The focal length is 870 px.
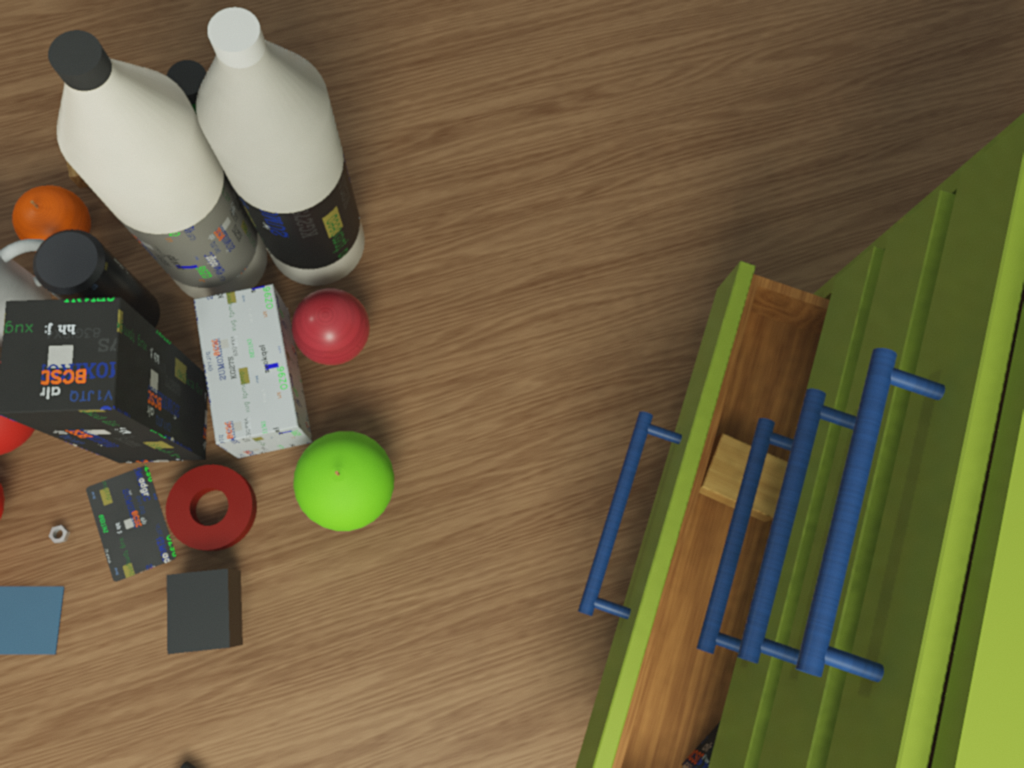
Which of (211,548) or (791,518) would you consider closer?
(791,518)

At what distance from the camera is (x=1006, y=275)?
0.40m

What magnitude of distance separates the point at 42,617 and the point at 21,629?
0.02 m

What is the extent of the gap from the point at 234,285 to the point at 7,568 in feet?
0.99

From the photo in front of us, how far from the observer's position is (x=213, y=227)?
66.8cm

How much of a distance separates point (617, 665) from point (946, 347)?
30.8 cm

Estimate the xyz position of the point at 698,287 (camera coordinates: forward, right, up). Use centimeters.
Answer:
(82.4, 17.7, 9.1)

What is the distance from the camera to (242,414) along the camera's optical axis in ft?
2.28

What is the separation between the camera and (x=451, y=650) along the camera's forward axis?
73.2cm

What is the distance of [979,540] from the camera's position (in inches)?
14.19

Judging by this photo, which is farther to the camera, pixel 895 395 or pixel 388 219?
pixel 388 219

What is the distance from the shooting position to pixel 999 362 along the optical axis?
385 millimetres

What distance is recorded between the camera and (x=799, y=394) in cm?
69.8

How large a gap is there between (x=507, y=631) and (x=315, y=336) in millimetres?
297

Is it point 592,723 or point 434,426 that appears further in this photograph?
point 434,426

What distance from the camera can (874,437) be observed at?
0.40 metres

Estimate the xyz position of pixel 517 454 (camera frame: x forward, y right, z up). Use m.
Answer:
(0.775, 0.005, -0.063)
